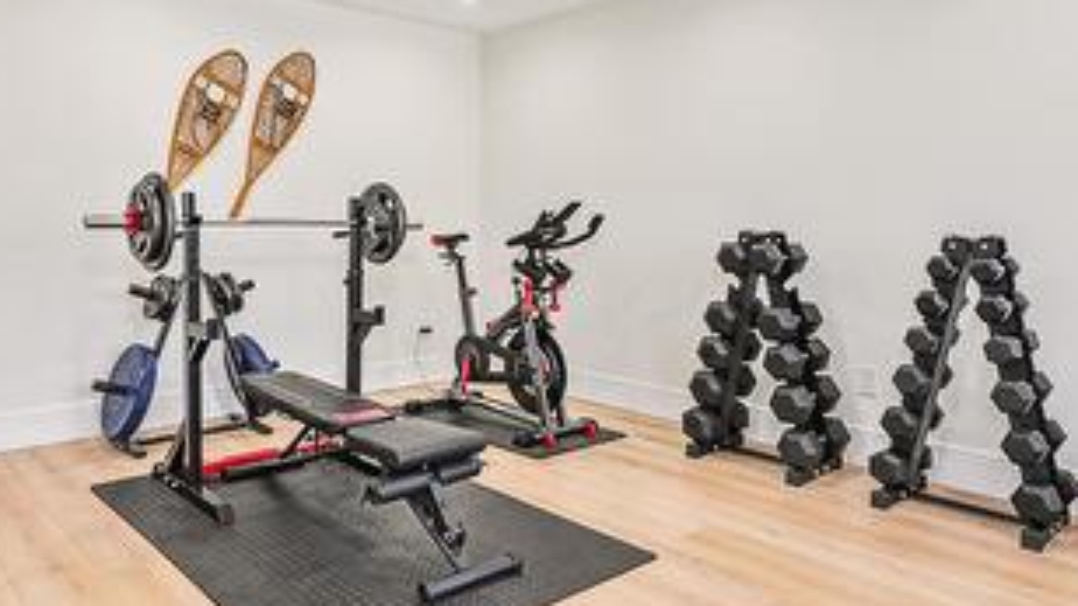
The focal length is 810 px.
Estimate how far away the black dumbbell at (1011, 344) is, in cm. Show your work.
Endpoints: (984, 347), (1038, 347)
Real size ≈ 22.2 cm
Apparent size = 1038 - 984 = 54 px
Distance from the camera = focal length · real size / apparent size = 810 · 22.2 / 54 = 333.0 cm
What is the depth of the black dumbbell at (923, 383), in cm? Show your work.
Endpoints: (891, 376), (948, 385)
Real size ≈ 25.5 cm
Apparent size = √((948 - 891)² + (385 - 376)²) = 58 px
Distance from the camera = focal length · real size / apparent size = 810 · 25.5 / 58 = 356.1 cm
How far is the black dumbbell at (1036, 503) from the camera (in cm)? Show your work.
Endpoints: (1011, 504), (1067, 504)
Real size ≈ 21.7 cm
Apparent size = 1067 - 1011 = 56 px
Distance from the camera = focal length · real size / apparent size = 810 · 21.7 / 56 = 313.9 cm
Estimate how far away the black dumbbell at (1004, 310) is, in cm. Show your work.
Endpoints: (975, 311), (1027, 308)
Real size ≈ 21.5 cm
Apparent size = √((1027 - 975)² + (311 - 308)²) = 52 px
Distance from the camera = focal length · real size / apparent size = 810 · 21.5 / 52 = 334.9 cm
